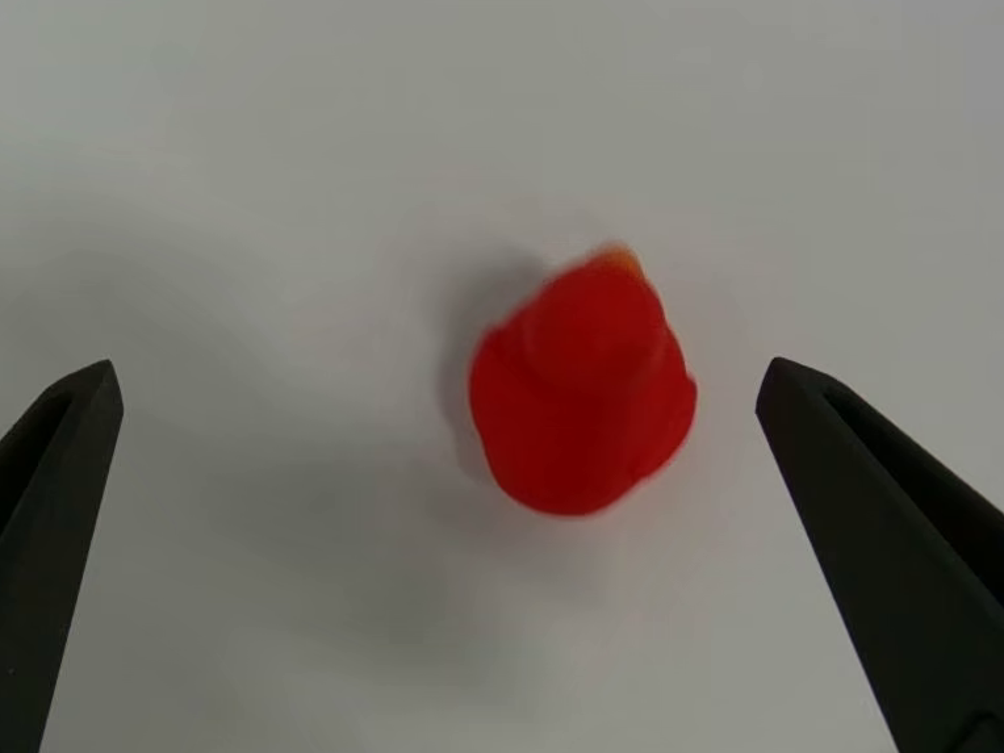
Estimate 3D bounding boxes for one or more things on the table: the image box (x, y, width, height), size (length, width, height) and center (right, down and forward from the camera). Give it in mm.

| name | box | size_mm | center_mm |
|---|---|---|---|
| red rubber duck | [468, 243, 228, 273] | [44, 43, 36] | [16, 6, 183] |

